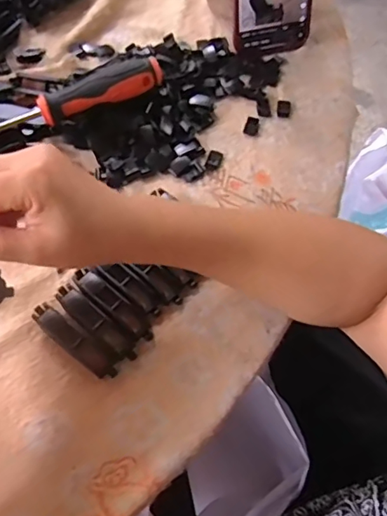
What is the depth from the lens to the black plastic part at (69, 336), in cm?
37.3
